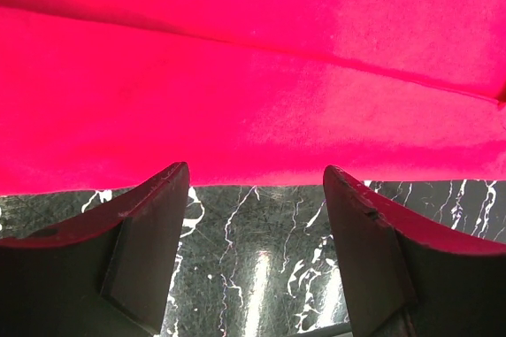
the red cloth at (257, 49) less than 4.3 centimetres from the end effector fingertips
Write 1 for yes and 0 for no.
0

